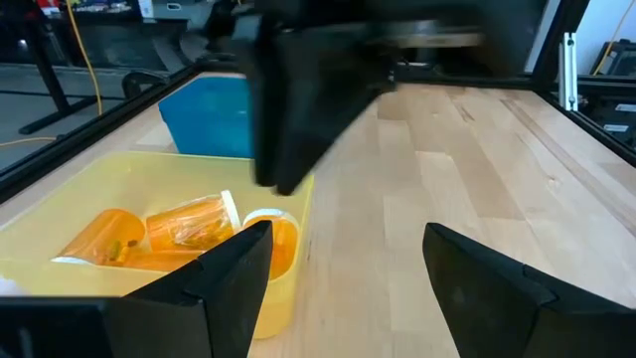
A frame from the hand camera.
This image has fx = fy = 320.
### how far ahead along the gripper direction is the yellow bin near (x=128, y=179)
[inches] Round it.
around 7 in

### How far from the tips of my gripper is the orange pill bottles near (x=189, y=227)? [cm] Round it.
around 18 cm

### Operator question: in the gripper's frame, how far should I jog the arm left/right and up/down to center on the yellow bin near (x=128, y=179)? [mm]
189 mm to the left, 44 mm down

